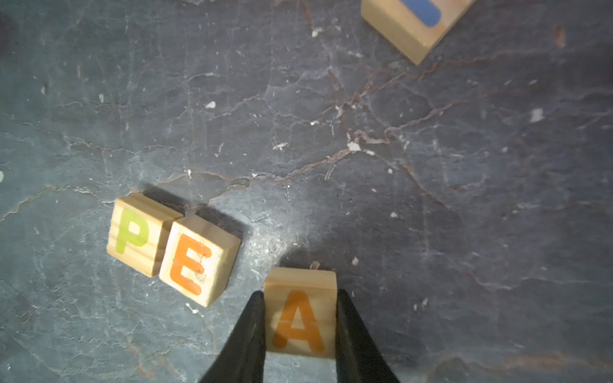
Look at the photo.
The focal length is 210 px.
Q1. For this image, determine the depth of point <298, 316>.
A. 1.9 cm
B. 8.6 cm
C. 4.0 cm
D. 18.4 cm
A1. B

Q2. For this image, determine the depth of point <261, 140>.
A. 10.2 cm
B. 15.2 cm
C. 33.3 cm
D. 22.5 cm
A2. A

Q3. For this image, determine the depth of point <352, 150>.
A. 28.9 cm
B. 9.3 cm
C. 19.8 cm
D. 13.6 cm
A3. B

